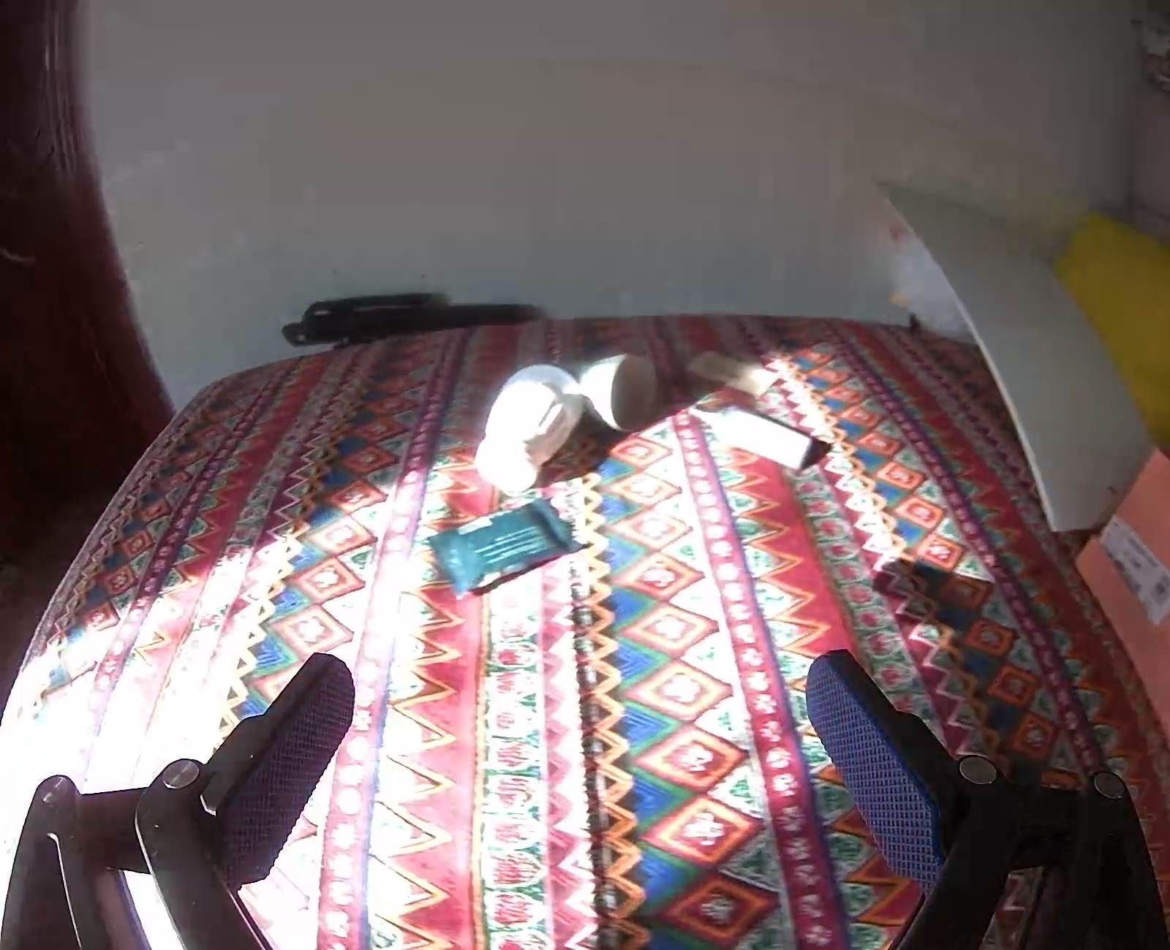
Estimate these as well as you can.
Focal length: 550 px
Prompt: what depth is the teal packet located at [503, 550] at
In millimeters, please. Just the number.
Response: 335

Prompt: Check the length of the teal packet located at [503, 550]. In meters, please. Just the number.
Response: 0.087

